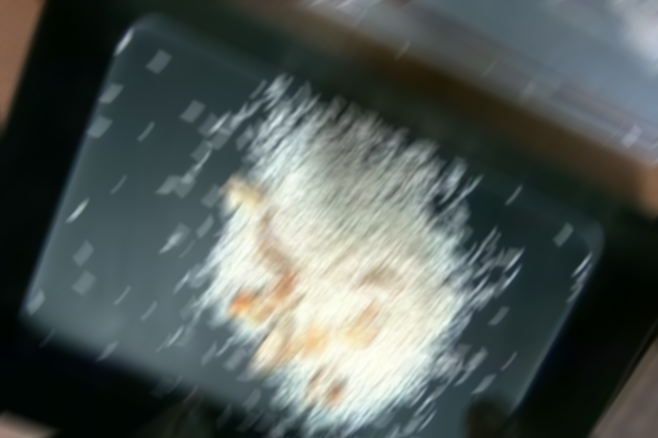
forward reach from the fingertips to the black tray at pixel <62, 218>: 12.9 cm
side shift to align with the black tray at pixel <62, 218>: Left by 12.4 cm
